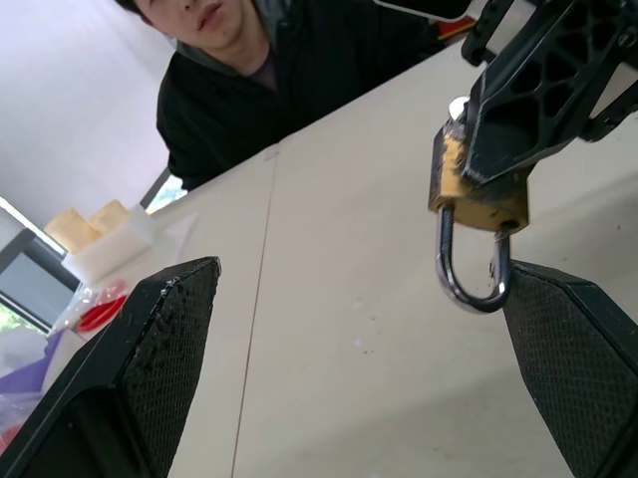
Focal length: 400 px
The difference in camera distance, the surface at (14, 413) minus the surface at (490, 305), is 21.1cm.
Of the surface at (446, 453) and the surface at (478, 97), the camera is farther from the surface at (446, 453).
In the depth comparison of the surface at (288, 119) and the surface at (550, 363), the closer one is the surface at (550, 363).
